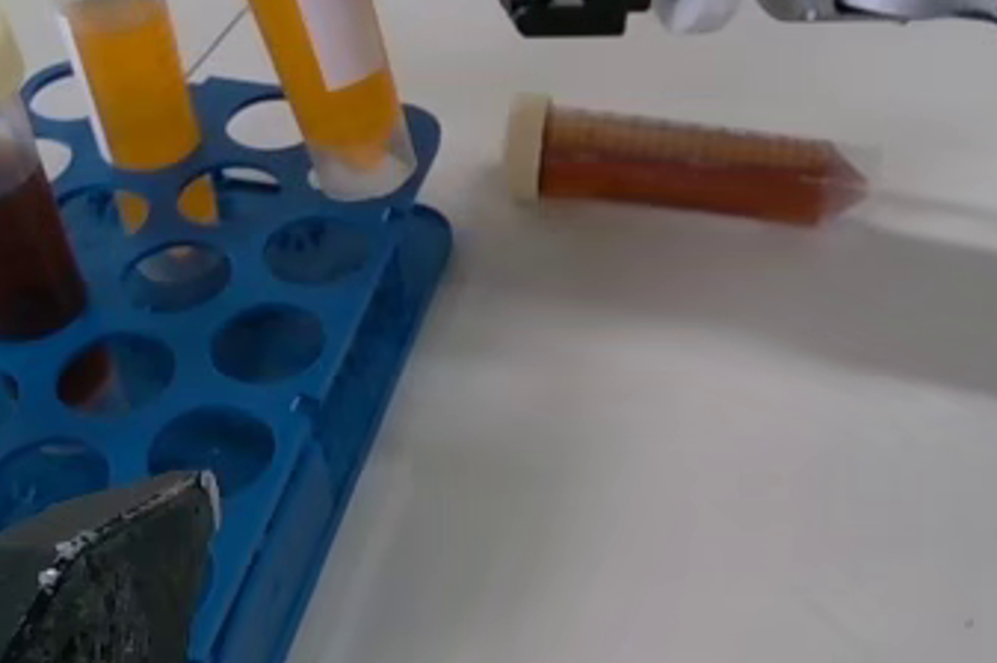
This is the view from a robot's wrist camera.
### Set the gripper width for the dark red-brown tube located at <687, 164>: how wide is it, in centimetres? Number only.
2.6

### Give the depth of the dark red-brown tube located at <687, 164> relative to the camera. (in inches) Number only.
14.4

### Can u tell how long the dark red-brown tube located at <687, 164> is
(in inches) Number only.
4.4

